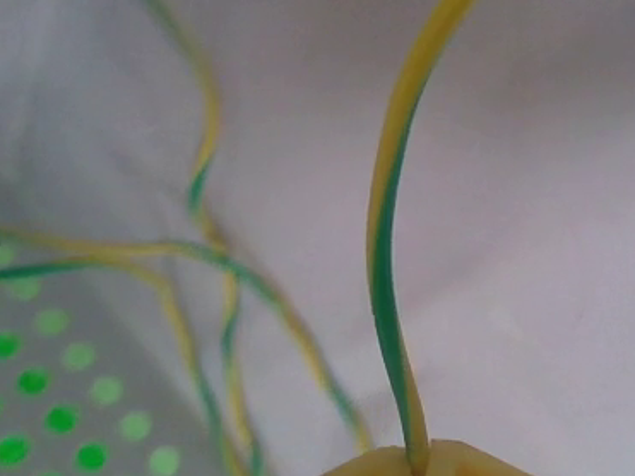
Which is further off, point (606,50) or point (483,423)?
=> point (483,423)
Depth reading at point (96,420)? No need to be exact.
=> approx. 0.22 m
Is point (528,286) or is point (160,437) the farther one from the camera?
=> point (160,437)
How far apart are point (483,423) and point (606,50) in real space, point to point? No need to be exact.
=> approx. 0.09 m
Give the depth of point (118,410) relative to the camera. No need to be exact.
=> approx. 0.22 m
Say the depth of point (307,399). No need to be exact.
=> approx. 0.19 m
